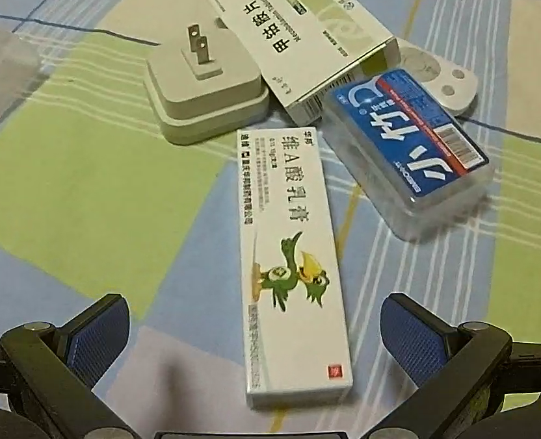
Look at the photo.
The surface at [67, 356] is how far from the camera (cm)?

about 9.4 cm

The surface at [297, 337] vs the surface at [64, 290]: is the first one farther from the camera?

nope

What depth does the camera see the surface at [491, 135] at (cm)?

about 26.0 cm

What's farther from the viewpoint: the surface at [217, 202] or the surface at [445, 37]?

the surface at [445, 37]

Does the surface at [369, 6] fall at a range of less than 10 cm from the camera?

nope

